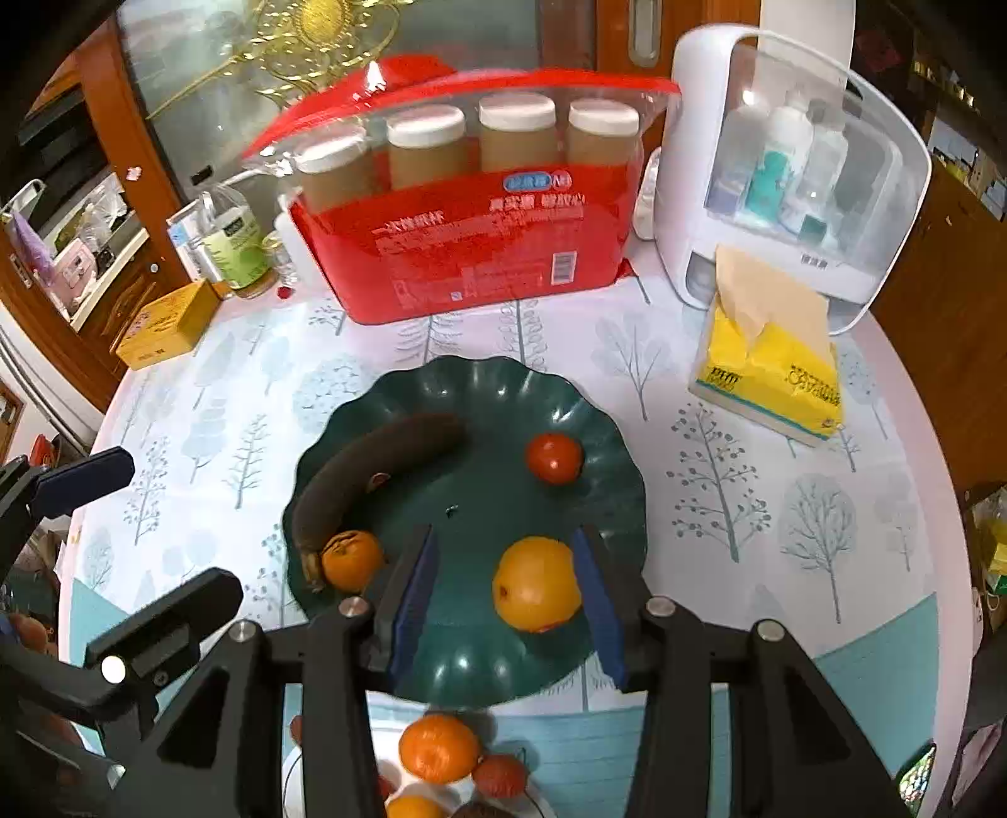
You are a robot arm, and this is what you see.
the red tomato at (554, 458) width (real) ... 1.4 inches
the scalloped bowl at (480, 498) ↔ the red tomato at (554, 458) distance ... 2.2 inches
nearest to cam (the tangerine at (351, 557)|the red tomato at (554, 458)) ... the tangerine
